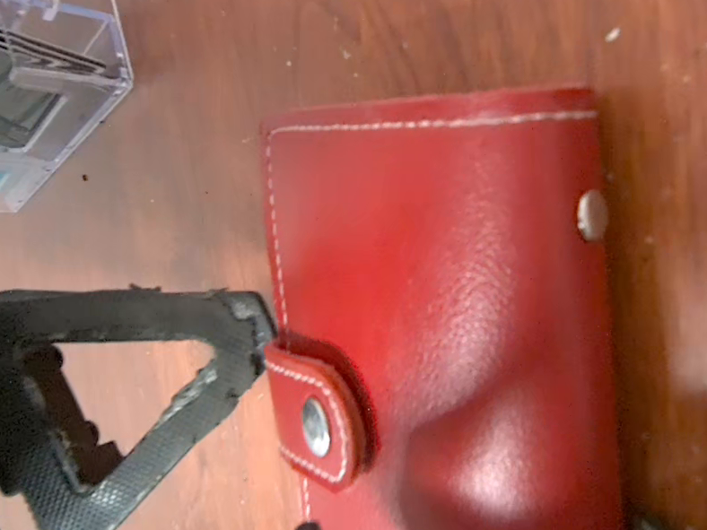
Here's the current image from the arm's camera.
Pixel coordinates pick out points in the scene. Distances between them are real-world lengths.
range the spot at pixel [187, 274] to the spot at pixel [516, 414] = 6 in
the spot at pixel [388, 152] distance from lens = 4 in
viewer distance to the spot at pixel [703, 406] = 3 in
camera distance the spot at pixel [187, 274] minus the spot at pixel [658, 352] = 5 in
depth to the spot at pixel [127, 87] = 9 in
